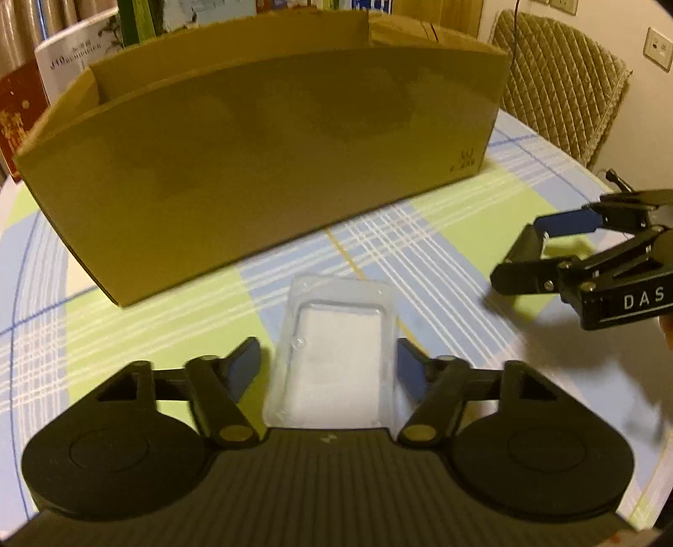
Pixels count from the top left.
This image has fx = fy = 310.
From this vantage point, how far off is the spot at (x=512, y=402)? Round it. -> 6 cm
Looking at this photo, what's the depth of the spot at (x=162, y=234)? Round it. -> 16 cm
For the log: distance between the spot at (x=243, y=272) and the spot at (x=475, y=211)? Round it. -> 20 cm
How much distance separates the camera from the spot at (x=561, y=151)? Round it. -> 34 cm
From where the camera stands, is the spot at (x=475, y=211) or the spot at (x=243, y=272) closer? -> the spot at (x=243, y=272)
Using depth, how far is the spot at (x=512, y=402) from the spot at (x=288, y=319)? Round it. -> 14 cm
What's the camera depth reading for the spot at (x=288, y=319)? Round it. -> 18 cm
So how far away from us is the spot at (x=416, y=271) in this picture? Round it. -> 21 cm
